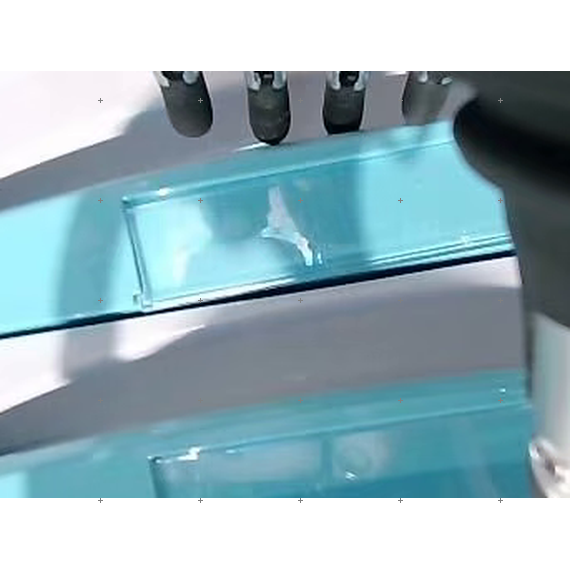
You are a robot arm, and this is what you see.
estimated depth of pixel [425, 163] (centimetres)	11.9
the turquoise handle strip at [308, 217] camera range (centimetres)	12.0
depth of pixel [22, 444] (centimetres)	12.6
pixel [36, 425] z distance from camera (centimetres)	12.7
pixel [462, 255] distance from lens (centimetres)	12.0
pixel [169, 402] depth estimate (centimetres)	12.4
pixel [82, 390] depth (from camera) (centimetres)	12.7
